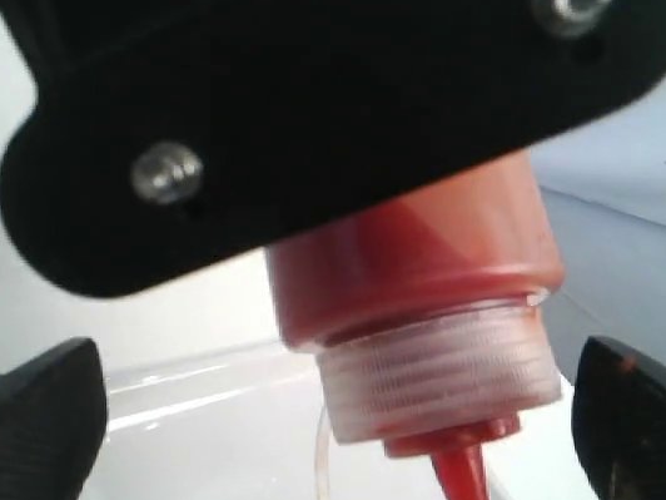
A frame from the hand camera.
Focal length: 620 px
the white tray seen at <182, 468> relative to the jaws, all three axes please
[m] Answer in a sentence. Move the gripper 0.064 m to the left, 0.112 m down and 0.117 m forward.
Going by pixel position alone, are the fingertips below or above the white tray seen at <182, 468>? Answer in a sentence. In the frame, the fingertips are above the white tray seen at <182, 468>.
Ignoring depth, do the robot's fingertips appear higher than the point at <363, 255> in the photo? No.
